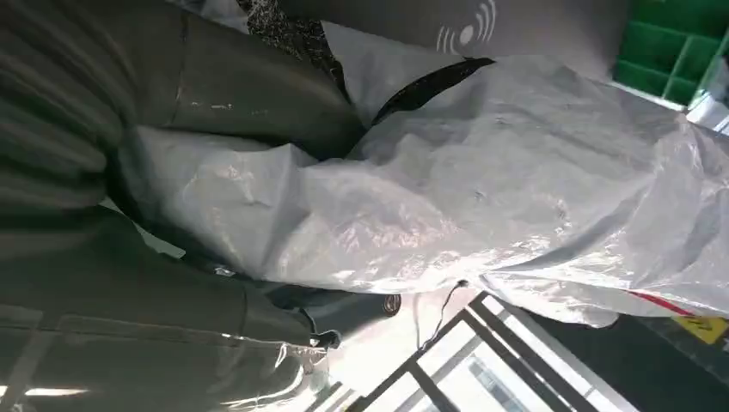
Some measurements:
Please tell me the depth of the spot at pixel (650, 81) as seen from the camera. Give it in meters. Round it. approx. 0.40 m
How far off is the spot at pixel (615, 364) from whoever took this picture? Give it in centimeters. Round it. approx. 26 cm
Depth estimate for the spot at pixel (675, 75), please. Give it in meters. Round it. approx. 0.38 m
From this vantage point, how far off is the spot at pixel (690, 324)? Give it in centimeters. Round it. approx. 26 cm
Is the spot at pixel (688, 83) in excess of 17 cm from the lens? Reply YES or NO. YES
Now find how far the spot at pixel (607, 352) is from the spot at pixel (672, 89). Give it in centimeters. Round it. approx. 30 cm
